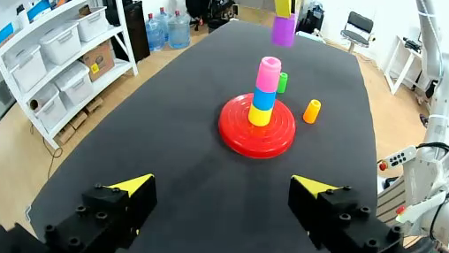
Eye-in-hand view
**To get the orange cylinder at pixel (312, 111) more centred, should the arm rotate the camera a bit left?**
no

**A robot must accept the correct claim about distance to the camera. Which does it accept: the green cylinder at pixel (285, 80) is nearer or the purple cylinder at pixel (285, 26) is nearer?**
the purple cylinder is nearer

